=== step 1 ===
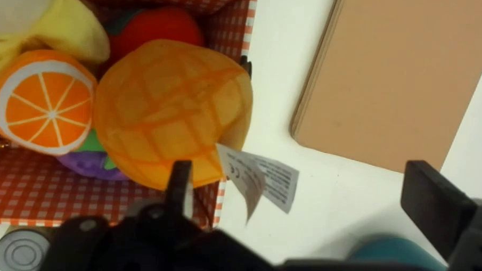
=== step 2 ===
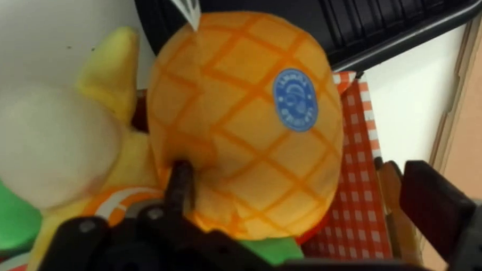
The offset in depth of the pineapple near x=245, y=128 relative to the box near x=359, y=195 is -3 inches.
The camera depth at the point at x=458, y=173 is 13 inches.
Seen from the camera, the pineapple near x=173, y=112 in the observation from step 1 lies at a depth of 7 inches.
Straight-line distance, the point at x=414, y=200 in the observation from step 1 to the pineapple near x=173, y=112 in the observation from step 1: 4 inches.
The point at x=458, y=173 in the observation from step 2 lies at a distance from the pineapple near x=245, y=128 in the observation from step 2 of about 10 inches.
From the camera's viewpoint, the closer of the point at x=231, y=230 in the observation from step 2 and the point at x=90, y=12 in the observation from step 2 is the point at x=231, y=230 in the observation from step 2.
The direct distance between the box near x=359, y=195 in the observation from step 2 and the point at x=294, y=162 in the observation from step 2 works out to 4 inches.
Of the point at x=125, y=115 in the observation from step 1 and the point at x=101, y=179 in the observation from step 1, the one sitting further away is the point at x=101, y=179 in the observation from step 1.
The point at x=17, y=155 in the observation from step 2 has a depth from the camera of 6 inches.
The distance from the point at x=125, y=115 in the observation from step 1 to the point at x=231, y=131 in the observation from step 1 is 2 inches.
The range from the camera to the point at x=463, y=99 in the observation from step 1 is 16 inches.
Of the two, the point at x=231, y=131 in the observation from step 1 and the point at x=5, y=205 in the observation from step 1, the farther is the point at x=5, y=205 in the observation from step 1.
